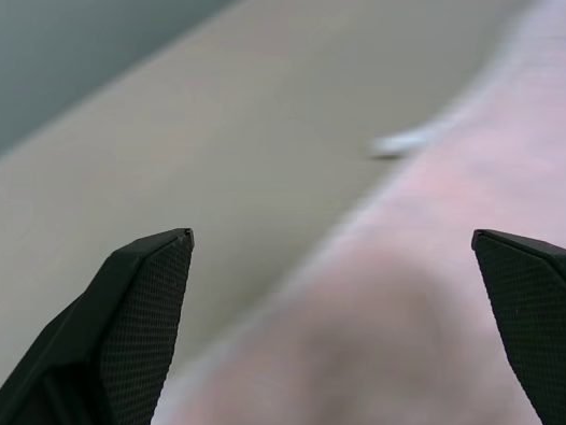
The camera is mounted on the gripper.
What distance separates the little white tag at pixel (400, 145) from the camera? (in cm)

25.1

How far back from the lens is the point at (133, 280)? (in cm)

7.0

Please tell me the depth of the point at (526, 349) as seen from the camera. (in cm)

8.2

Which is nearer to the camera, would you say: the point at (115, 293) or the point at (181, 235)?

point at (115, 293)

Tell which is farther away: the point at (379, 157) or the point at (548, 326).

point at (379, 157)

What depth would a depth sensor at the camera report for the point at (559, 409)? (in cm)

7.2

